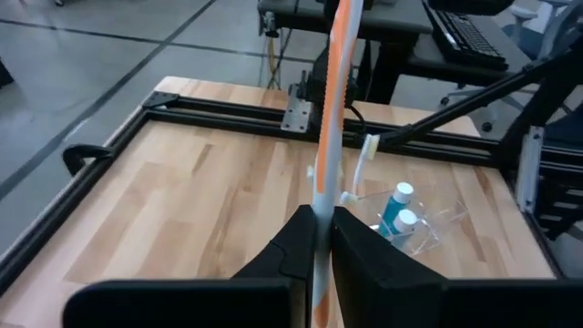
Prompt: How much more distant from the viewpoint is the surface at 312,41 than the surface at 119,79 in millimeters?
Response: It's 795 millimetres farther away.

Prompt: depth of the surface at 116,152
Give it in millimeters.
Response: Maybe 519 millimetres.

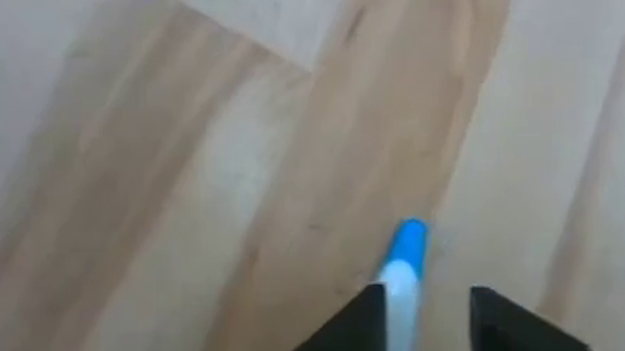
Prompt: How much more distant from the viewpoint is the surface at 372,79 than the surface at 14,192 in millimeters?
Response: It's 23 millimetres farther away.

Prompt: depth of the shaft at 398,306
Give it in millimeters.
Response: Maybe 120 millimetres.

